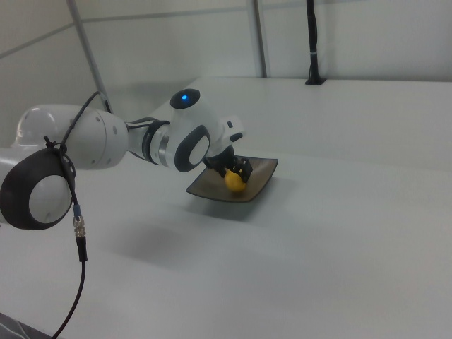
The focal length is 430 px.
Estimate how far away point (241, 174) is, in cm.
114.7
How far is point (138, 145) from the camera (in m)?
0.963
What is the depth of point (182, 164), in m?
0.928
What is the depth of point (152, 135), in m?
0.949
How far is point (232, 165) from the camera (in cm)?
112.1
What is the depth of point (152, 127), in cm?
96.3
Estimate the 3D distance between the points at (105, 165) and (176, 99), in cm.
25.9
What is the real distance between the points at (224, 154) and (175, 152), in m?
0.186
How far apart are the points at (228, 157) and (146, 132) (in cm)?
23.0
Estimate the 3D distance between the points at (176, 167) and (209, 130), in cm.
11.8
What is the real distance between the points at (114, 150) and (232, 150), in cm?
41.7
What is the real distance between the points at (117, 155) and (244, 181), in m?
0.497
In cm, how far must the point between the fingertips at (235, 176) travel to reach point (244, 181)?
4.3
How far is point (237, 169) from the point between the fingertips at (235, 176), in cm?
7.6
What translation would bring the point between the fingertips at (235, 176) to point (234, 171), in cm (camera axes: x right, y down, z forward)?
-0.6, -1.6, -7.9
